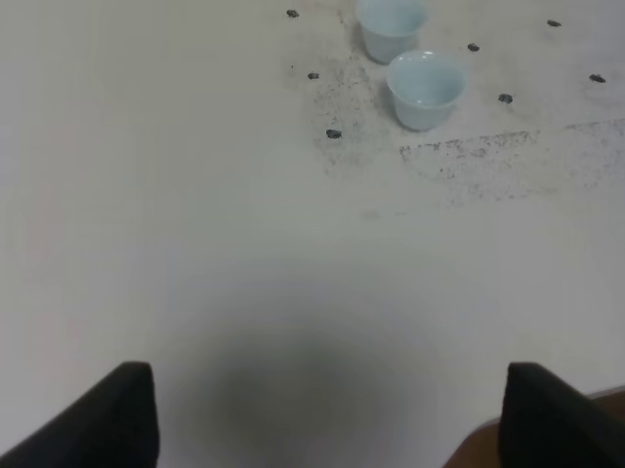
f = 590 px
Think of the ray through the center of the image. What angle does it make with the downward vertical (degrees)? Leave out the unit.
35

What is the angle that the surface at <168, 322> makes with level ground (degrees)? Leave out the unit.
0

